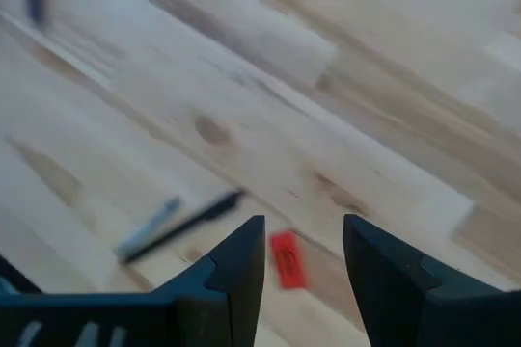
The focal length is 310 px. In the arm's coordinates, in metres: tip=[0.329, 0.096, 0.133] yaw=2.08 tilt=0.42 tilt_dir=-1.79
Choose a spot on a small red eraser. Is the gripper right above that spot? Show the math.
Small red eraser: at (287, 259)
Where the gripper would land: (349, 183)
Error right in the picture ~ -0.049 m
Error up in the picture ~ -0.065 m
Picture right, in the arm's axes = (cos(yaw), sin(yaw)) = (cos(2.08), sin(2.08)) = (-0.487, 0.873)
Picture up, in the arm's axes = (-sin(yaw), cos(yaw)) = (-0.873, -0.487)
Move = error right * picture right + error up * picture up = -0.049 * (-0.487, 0.873) + (-0.065) * (-0.873, -0.487) = (0.081, -0.011) m
Target = tip + move = (0.329, 0.096) + (0.081, -0.011) = (0.410, 0.085) m
Length of the move = sqrt(0.081**2 + (-0.011)**2) = 0.082 m
Lined up (within 0.02 m)? 0.082 >= 0.02, so no
